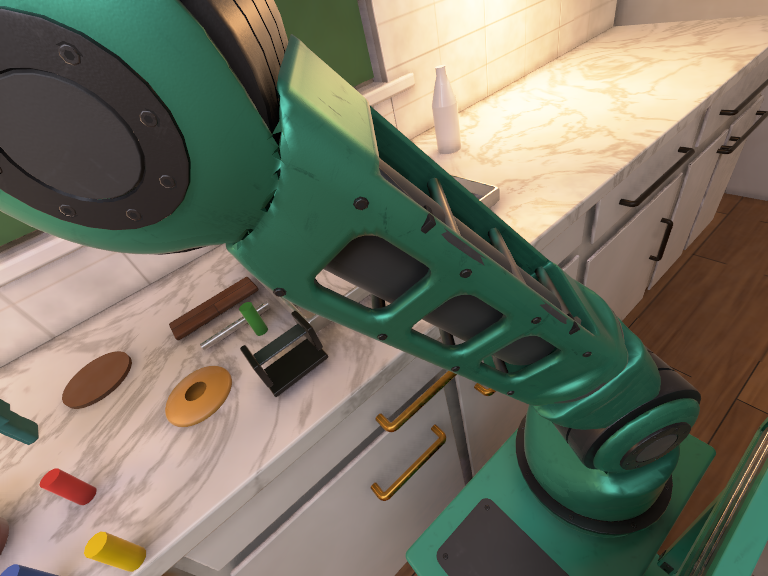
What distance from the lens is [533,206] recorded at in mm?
771

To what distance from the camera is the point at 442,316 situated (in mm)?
213

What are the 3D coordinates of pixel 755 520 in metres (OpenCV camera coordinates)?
(0.271, 0.170, 0.265)

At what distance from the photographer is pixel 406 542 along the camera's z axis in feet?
3.199

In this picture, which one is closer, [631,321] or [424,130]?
[424,130]

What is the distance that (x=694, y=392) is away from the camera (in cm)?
32.9

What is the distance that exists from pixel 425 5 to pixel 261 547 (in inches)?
53.23

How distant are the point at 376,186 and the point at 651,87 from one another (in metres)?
1.356

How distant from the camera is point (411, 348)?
0.212 metres

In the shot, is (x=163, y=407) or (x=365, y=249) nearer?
(x=365, y=249)

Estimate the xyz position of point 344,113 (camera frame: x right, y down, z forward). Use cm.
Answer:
(-1.5, -6.8, 14.2)

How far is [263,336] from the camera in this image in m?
0.665

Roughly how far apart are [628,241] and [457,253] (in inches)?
46.33

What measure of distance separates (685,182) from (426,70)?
37.10 inches

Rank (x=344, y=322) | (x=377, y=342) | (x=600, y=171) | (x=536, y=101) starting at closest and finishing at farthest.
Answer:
(x=344, y=322)
(x=377, y=342)
(x=600, y=171)
(x=536, y=101)

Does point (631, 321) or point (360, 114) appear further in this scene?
point (631, 321)

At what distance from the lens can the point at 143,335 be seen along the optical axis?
29.61 inches

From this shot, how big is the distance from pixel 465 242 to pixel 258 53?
0.346ft

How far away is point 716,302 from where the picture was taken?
153.4 cm

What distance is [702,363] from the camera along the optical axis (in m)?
1.359

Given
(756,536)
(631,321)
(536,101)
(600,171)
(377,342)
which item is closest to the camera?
(756,536)

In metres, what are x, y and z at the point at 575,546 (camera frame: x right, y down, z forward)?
(0.237, 0.320, 0.450)

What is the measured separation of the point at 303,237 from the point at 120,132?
0.214 ft
